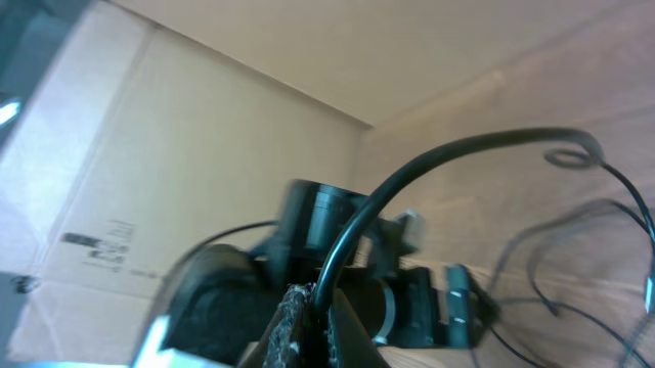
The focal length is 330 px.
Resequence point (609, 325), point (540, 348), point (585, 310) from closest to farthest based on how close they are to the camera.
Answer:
1. point (609, 325)
2. point (585, 310)
3. point (540, 348)

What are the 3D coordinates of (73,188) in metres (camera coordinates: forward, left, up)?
(0.731, 0.559, -0.014)

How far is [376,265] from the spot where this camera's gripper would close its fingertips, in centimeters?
21.9

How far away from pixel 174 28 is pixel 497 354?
0.921 meters

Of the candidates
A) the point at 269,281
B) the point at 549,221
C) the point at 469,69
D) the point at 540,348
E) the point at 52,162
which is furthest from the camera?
the point at 52,162

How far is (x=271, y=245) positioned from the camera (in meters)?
0.259

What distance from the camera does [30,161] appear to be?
706mm

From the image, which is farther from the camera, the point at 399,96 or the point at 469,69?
the point at 399,96

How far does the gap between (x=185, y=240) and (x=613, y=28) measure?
35.52 inches

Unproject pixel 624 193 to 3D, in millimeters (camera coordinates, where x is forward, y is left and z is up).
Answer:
(387, -354, -14)

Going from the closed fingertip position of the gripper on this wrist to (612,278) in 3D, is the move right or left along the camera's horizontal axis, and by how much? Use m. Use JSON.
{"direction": "right", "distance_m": 0.328}

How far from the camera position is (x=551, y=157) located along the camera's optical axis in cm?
48.1

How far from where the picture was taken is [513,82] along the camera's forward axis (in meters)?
0.583

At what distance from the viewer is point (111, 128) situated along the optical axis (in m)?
0.786

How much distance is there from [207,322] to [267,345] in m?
0.174

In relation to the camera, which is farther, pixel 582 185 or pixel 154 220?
pixel 154 220

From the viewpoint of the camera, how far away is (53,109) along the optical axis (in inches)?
29.30

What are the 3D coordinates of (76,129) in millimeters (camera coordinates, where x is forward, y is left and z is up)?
(755, 571, 122)

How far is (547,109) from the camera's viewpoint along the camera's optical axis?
1.675 ft

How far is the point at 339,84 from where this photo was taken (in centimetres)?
83.9

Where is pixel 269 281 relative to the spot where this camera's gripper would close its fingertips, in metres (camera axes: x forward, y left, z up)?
(0.145, 0.039, -0.037)

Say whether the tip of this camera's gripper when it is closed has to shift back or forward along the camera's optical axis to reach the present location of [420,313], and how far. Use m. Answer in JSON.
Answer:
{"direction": "forward", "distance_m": 0.188}

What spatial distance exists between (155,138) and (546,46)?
846 millimetres

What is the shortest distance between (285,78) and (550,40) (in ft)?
1.927

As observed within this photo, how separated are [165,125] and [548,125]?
82.1 centimetres

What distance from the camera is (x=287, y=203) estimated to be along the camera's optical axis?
0.266 metres
